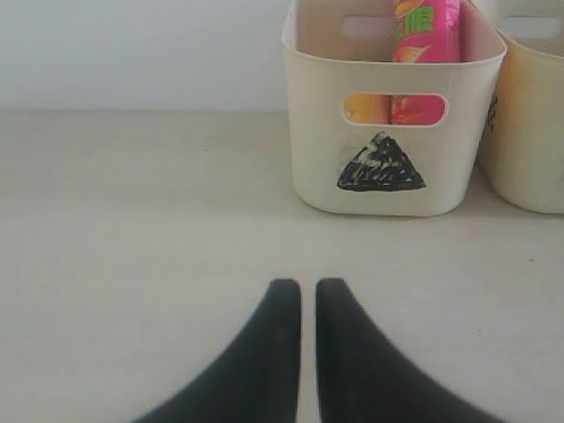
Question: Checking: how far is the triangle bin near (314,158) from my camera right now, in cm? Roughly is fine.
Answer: 47

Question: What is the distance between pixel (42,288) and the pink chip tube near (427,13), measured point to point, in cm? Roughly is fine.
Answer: 41

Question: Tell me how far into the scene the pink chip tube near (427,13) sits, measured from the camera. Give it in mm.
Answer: 527

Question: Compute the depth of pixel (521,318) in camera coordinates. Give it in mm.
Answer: 391

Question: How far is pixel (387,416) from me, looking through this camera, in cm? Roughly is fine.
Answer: 6

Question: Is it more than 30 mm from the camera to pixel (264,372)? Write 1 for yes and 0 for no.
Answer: 1

